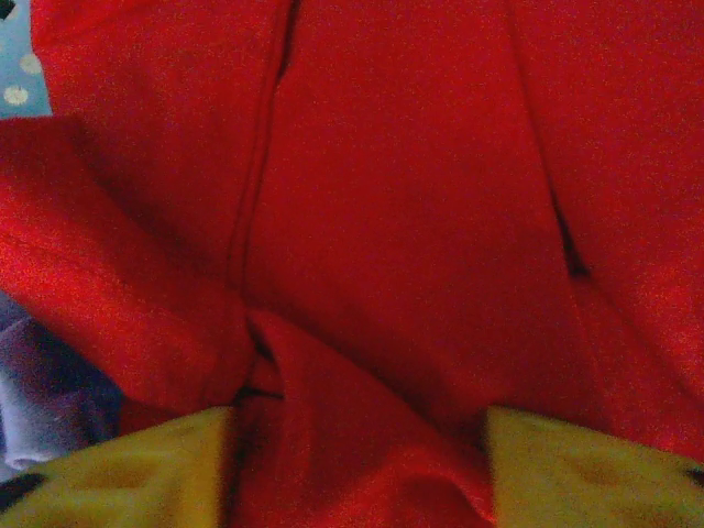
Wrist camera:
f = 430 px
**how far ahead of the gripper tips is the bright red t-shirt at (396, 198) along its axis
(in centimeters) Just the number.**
2.3

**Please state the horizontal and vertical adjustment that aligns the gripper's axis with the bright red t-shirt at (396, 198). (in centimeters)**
right 0.8, up 4.4

